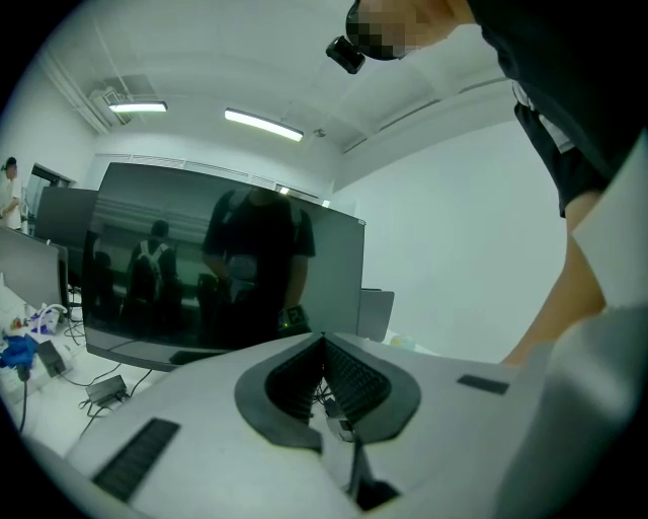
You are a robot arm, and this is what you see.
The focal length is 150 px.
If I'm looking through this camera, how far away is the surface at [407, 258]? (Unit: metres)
~1.438 metres
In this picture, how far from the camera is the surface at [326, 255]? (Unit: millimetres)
~337 millimetres
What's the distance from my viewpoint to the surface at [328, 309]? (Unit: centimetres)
~33.6 centimetres
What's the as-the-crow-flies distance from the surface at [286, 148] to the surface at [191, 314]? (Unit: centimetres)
~305.0 centimetres
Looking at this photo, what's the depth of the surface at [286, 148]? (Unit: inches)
~93.5 inches
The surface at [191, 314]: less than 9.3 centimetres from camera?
no
